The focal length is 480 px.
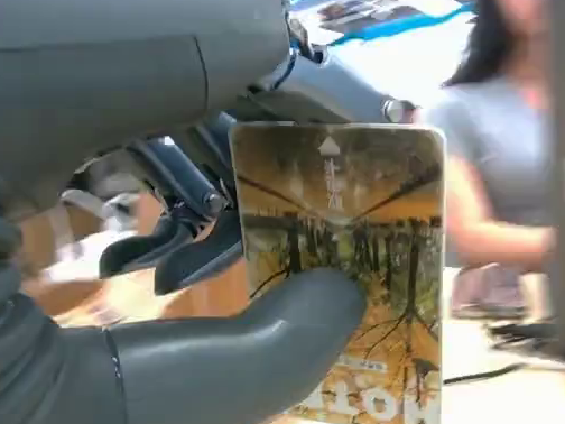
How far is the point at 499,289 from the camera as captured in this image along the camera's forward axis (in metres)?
0.404

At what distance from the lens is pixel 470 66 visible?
0.715 meters

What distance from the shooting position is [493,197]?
633 millimetres

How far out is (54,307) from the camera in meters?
0.405

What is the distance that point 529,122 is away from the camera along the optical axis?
62.0 cm

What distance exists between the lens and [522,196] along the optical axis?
0.614m
